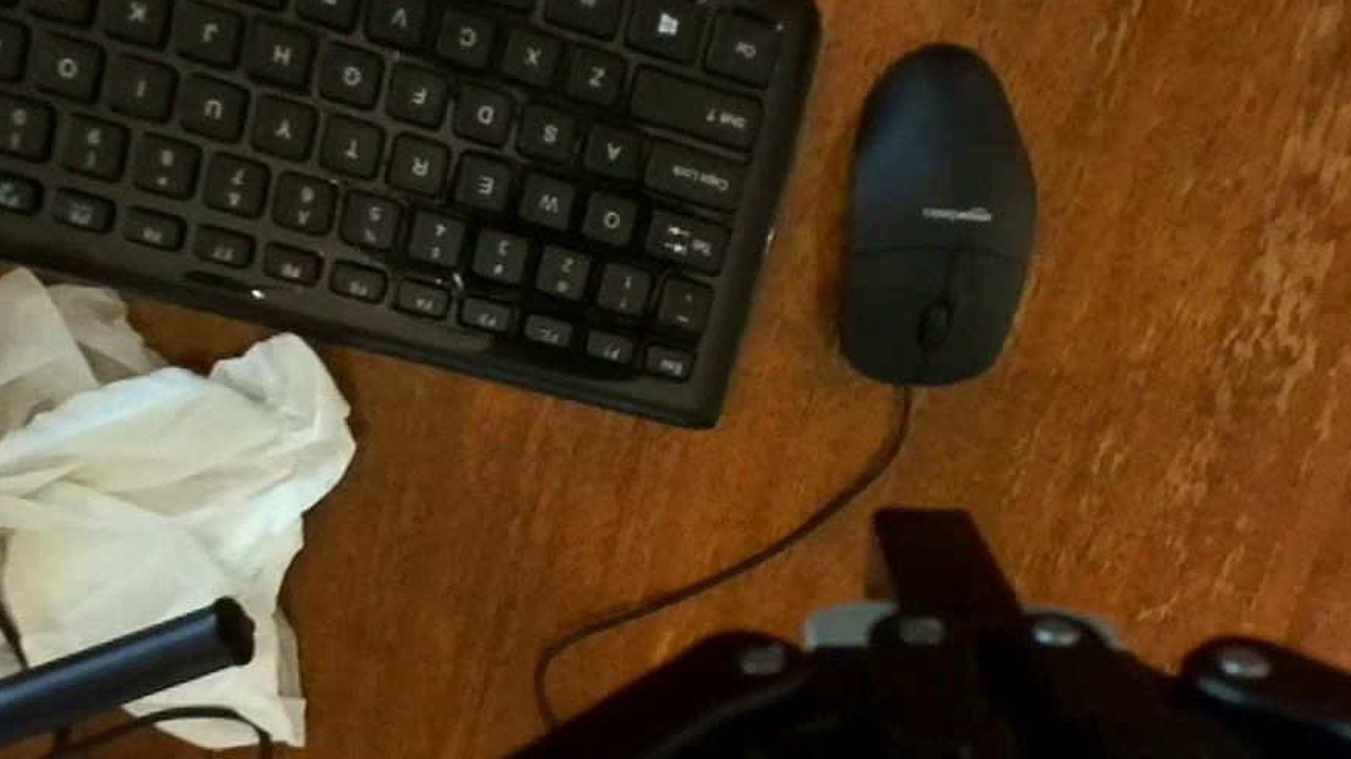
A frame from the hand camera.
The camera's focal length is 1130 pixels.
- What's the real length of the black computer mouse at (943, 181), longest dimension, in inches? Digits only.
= 4.1
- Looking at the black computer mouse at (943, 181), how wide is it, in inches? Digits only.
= 2.3
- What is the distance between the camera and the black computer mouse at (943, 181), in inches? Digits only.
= 13.5
